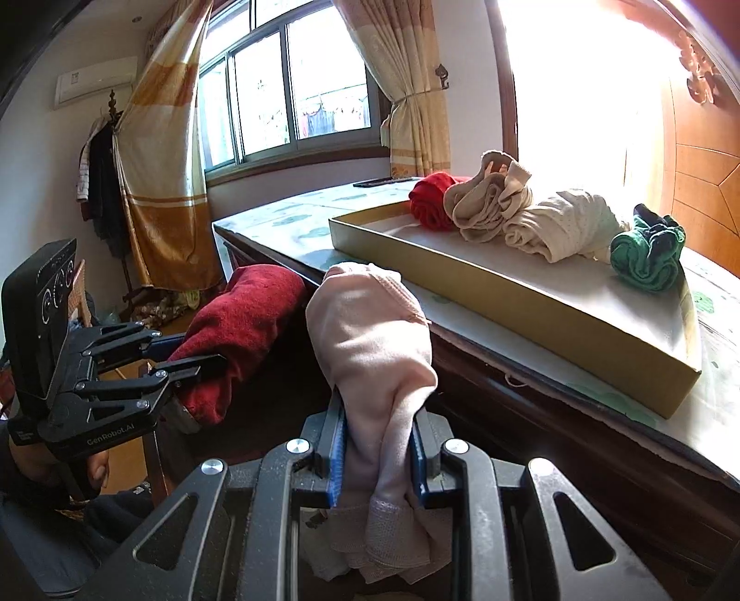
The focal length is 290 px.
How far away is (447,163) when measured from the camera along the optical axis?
1121 mm

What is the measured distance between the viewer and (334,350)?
0.108 metres

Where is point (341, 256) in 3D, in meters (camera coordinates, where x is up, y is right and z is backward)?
(0.067, -0.033, -0.300)

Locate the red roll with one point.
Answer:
[241,323]

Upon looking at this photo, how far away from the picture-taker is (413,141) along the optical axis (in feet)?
3.588

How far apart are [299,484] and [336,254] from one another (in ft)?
0.862

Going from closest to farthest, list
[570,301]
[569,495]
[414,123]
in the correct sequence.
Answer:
[569,495] < [570,301] < [414,123]

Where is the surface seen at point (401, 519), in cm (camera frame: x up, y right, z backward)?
(-6.8, 1.0, -7.9)

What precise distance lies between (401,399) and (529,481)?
0.173ft

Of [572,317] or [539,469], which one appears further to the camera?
[572,317]

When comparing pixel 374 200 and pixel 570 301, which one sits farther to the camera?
pixel 374 200

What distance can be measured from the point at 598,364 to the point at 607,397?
18 mm

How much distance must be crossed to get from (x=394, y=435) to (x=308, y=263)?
236mm

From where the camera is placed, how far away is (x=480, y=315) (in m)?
0.177

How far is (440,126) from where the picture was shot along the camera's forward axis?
3.388 ft

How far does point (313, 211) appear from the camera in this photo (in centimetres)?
51.5

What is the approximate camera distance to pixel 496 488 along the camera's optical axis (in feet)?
0.195

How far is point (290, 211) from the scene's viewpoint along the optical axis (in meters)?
0.557
